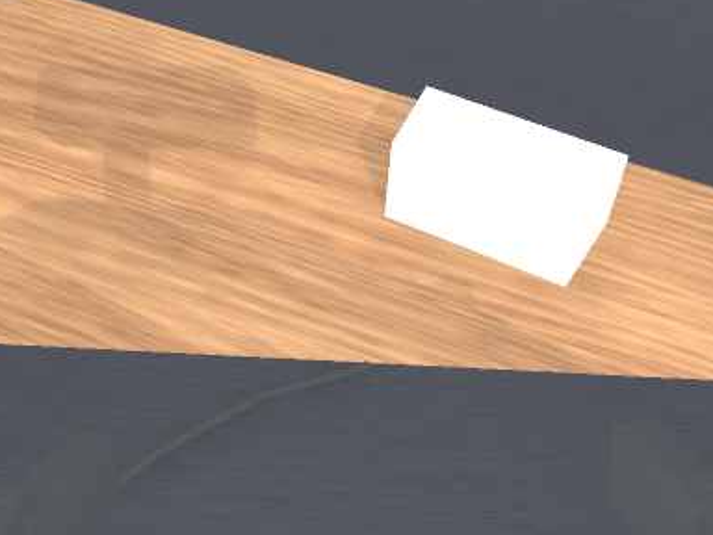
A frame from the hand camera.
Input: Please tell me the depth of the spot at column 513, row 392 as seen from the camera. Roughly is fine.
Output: 24 centimeters
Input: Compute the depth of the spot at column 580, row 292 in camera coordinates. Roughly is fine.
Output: 27 centimeters
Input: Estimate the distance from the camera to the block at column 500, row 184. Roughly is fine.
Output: 24 centimeters
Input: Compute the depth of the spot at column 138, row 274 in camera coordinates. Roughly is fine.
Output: 27 centimeters
